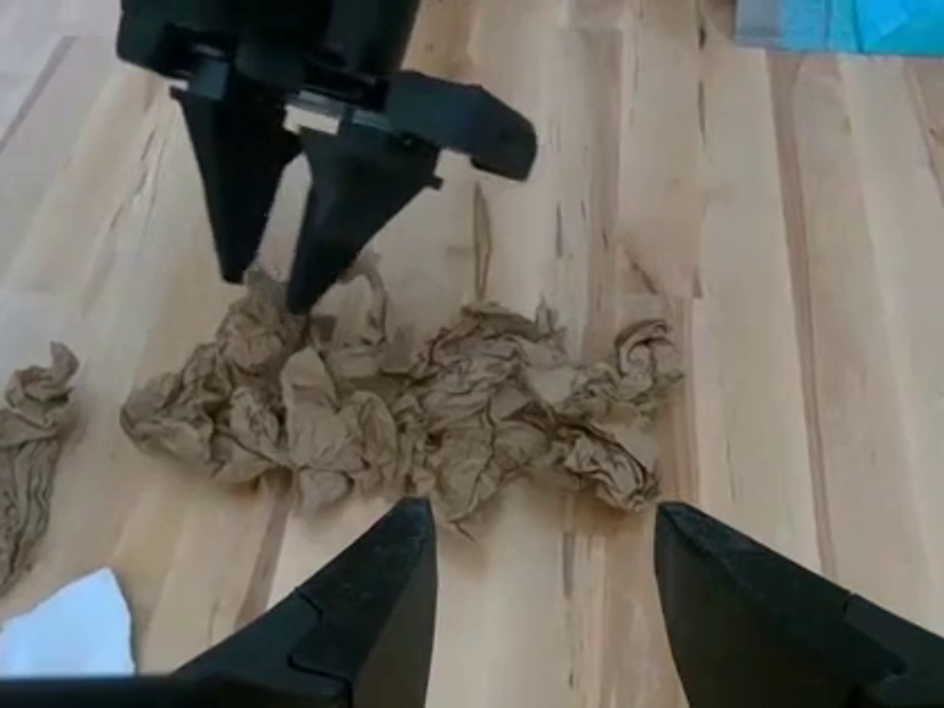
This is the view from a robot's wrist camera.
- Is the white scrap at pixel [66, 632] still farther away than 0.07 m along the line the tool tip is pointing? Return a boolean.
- True
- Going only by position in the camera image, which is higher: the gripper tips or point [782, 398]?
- Point [782, 398]
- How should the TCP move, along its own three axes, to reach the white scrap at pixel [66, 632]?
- Left 0.174 m, then down 0.120 m, then forward 0.138 m
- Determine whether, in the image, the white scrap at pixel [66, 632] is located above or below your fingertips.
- Below
